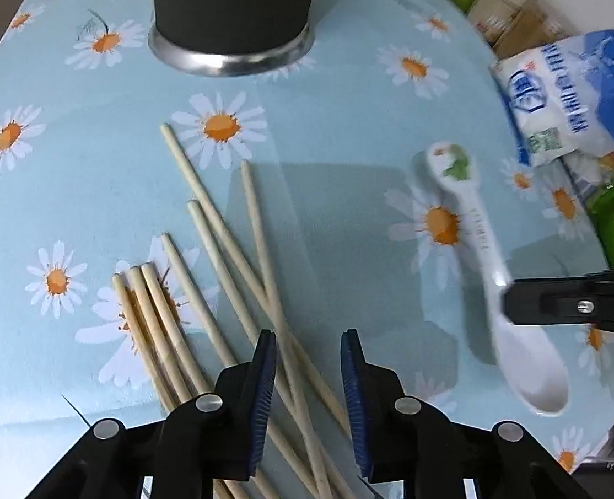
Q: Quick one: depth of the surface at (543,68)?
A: 20.0 cm
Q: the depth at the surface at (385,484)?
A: 12.8 cm
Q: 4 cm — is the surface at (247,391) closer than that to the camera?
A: no
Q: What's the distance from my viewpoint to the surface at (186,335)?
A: 13.6 cm
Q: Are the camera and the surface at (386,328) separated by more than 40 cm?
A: no
